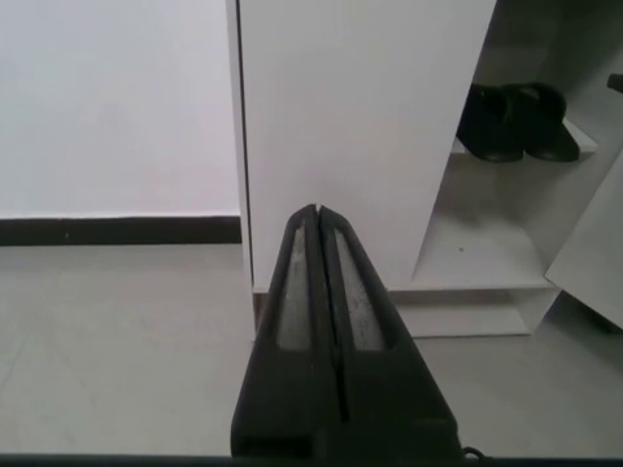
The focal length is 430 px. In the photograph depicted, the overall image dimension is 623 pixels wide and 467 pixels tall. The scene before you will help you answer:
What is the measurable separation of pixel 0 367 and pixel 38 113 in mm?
395

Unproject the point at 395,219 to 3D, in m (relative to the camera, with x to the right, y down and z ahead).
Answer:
(0.100, -0.016, 0.525)

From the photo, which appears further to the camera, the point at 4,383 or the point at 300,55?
the point at 4,383

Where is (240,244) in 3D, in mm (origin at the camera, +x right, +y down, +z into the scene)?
(-141, 22, 810)

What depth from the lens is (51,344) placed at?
0.628 m

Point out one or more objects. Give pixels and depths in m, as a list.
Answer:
- grey tiled floor (64,350): 0.623 m

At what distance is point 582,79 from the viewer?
0.570m

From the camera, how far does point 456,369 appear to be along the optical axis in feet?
2.219

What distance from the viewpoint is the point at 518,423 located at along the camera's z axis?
0.621 metres

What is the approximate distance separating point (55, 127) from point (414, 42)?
561 mm

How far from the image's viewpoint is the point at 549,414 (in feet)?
2.090

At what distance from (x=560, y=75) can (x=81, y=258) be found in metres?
0.834

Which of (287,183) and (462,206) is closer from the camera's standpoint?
(287,183)

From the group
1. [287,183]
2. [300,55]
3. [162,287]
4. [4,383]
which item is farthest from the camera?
[162,287]

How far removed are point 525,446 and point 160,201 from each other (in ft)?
2.262

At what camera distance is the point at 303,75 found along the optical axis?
395 millimetres

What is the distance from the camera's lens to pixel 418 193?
504mm

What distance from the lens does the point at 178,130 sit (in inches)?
26.23
